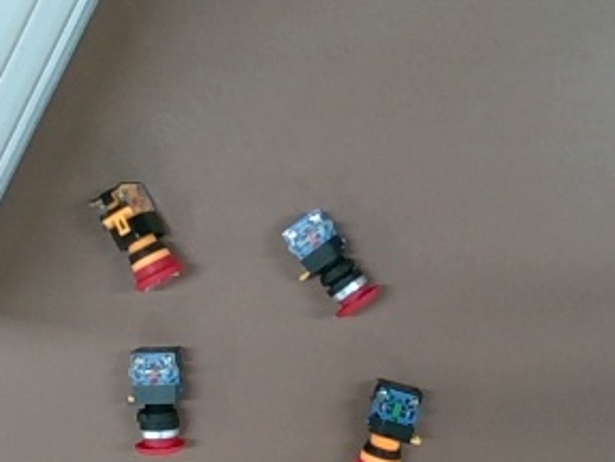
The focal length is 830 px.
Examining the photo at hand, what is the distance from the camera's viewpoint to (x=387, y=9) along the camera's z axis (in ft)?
2.025

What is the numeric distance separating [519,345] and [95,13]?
0.401 meters

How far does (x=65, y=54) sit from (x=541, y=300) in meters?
0.396

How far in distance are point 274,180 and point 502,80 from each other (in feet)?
0.602

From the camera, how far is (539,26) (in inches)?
24.32

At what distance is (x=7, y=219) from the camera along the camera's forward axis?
625 millimetres

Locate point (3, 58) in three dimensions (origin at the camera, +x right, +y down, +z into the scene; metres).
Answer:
(-0.190, -0.106, 0.524)

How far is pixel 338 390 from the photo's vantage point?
0.631m

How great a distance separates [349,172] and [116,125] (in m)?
0.176

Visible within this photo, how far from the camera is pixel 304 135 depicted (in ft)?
2.040

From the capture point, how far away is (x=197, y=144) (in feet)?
2.040

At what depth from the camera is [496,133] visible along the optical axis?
62.2 cm

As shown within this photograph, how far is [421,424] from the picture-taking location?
0.633m

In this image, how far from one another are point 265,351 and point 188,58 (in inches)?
8.85

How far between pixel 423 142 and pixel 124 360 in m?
0.280

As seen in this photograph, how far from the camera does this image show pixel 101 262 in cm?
62.6

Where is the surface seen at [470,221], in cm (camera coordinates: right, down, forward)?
(12.2, -0.6, 62.5)

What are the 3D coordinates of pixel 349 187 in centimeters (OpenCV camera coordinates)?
(3.1, -3.2, 62.3)
